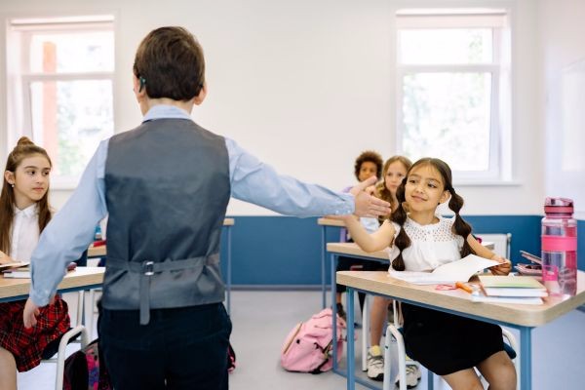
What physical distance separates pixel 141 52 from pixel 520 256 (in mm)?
4587

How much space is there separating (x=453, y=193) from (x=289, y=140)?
3.22 metres

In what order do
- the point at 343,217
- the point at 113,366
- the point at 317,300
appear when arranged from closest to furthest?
the point at 113,366
the point at 343,217
the point at 317,300

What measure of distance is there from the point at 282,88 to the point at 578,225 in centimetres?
292

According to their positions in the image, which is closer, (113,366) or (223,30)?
(113,366)

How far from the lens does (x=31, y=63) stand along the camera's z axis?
211 inches

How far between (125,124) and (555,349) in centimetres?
421

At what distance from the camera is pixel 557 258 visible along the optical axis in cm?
144

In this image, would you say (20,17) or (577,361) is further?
(20,17)

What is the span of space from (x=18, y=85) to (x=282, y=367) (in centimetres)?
432

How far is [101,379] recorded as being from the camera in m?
1.82

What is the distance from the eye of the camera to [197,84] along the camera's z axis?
3.90 ft

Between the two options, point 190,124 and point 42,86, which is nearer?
point 190,124

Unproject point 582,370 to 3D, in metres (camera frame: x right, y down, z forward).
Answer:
(1.53, 0.93, 2.68)

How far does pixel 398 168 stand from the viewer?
324 cm

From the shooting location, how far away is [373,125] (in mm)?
5023

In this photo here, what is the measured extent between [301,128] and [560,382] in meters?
3.24

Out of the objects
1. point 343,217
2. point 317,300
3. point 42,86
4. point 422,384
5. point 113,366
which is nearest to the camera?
point 113,366

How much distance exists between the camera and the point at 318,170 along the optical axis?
16.6ft

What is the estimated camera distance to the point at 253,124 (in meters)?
5.08

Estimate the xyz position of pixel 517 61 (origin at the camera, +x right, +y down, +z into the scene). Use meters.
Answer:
(2.18, -1.29, 4.95)

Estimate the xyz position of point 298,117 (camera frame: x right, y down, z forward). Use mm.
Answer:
(63, -769, 5059)

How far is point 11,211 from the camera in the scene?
2.22m
